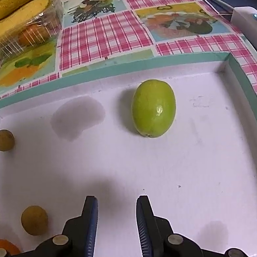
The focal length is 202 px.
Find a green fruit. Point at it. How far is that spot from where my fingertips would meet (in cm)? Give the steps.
Where the fingertips would meet: at (116, 205), depth ~ 12.9 cm
Green fruit: at (153, 108), depth ~ 15.4 cm
Forward = object depth - fingertip depth = 15.4 - 12.9 = 2.5 cm
Right of the fingertips ~ 3.0 cm
Down from the fingertips ~ -6.9 cm
Distance = sqrt(forward**2 + right**2 + down**2) = sqrt(2.5**2 + 3.0**2 + (-6.9)**2) = 7.9 cm
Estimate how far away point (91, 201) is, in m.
0.110
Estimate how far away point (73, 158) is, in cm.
19.0
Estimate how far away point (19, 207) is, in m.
0.184
